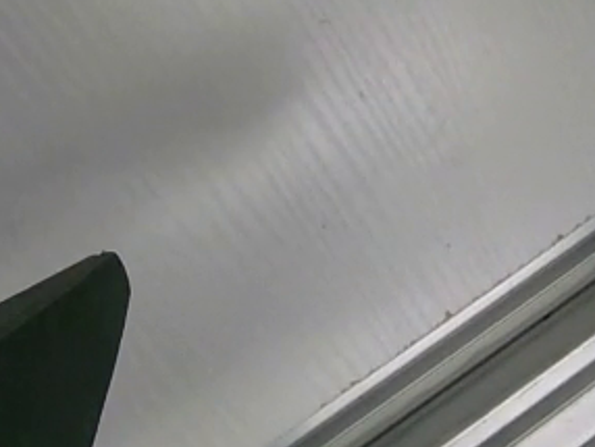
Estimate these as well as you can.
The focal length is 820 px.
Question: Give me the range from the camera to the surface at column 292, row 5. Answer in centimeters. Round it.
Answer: 21

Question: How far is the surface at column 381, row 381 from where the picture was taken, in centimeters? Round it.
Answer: 26

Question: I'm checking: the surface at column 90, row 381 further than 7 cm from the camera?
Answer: yes

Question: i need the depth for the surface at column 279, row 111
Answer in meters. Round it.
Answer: 0.22

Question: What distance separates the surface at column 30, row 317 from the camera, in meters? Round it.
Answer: 0.11

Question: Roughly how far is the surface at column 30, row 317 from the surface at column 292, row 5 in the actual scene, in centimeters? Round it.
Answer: 13

